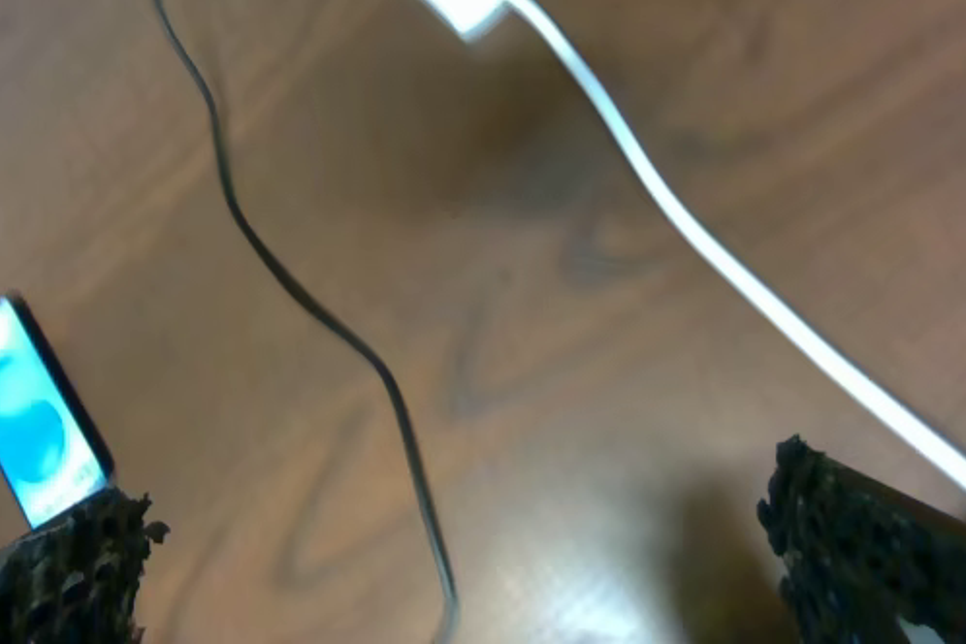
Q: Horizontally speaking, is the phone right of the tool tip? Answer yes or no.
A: no
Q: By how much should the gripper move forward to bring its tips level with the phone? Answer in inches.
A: The axial distance from the jaws to the phone is 10.1 inches.
